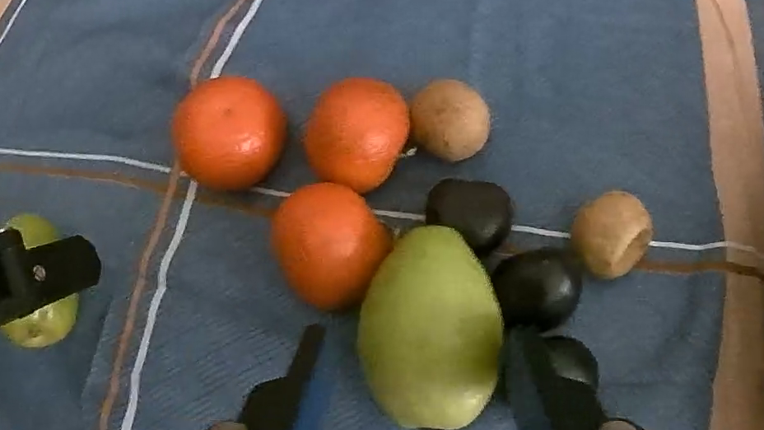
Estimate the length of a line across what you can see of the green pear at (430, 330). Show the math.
Actual span ~ 5.1 cm
Edges: (420, 426), (441, 226)
Span in pixels = sqrt((441 - 420)**2 + (426 - 226)**2) = 201 px
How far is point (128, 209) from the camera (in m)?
0.168
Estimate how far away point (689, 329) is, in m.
0.136
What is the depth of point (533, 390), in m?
0.092
